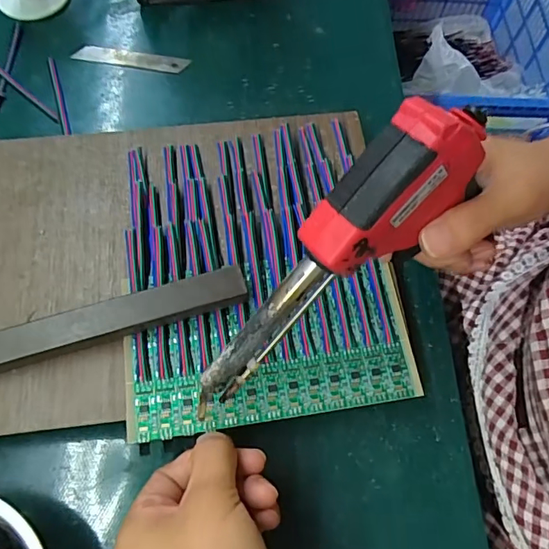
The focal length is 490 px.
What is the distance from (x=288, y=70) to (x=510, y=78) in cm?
100.5

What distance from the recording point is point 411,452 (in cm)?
29.3

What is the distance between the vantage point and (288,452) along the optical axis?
290 mm

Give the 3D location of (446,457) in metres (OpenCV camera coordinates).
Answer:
(0.103, 0.109, 0.292)

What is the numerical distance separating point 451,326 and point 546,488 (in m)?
0.143

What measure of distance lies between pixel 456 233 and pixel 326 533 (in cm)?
18.1

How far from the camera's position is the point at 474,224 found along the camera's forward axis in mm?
236

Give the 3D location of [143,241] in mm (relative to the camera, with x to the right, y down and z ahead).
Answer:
(-83, -21, 309)

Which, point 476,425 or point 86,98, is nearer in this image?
point 476,425

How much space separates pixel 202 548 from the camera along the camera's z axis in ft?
0.653

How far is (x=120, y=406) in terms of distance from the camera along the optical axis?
27.5 centimetres

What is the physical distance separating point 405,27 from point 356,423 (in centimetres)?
133.5

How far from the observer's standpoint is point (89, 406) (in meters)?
0.275

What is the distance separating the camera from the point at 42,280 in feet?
0.995

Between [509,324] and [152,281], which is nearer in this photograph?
[152,281]

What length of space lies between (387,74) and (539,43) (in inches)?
37.59

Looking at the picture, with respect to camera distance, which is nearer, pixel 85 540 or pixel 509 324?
pixel 85 540

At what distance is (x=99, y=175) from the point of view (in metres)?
0.335

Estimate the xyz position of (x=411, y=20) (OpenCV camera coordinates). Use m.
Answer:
(0.375, -0.695, 1.342)

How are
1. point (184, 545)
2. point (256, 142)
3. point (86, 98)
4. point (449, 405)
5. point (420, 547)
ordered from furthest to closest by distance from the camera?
point (86, 98), point (256, 142), point (449, 405), point (420, 547), point (184, 545)

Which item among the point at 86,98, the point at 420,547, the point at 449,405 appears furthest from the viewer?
the point at 86,98

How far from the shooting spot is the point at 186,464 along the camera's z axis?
261 mm

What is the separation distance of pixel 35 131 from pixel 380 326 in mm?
312
